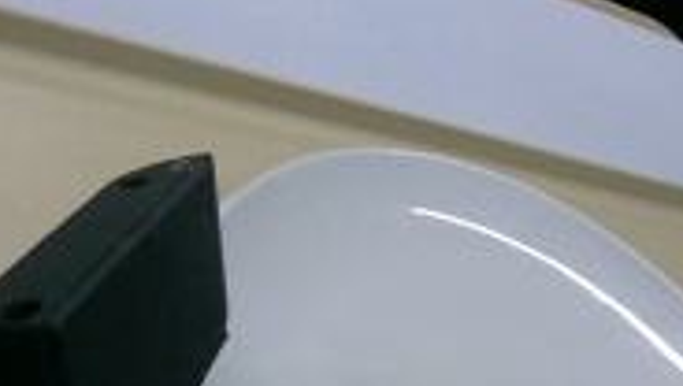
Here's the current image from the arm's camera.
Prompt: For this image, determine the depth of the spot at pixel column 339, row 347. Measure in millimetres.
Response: That's 228 millimetres.

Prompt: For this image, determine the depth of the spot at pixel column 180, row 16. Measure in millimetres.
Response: That's 317 millimetres.

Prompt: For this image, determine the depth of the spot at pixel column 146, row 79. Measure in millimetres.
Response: That's 270 millimetres.

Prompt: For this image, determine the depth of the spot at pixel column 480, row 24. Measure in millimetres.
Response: That's 444 millimetres.

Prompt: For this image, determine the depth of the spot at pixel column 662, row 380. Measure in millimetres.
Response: That's 278 millimetres.

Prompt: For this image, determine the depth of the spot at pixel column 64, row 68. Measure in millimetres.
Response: That's 259 millimetres.

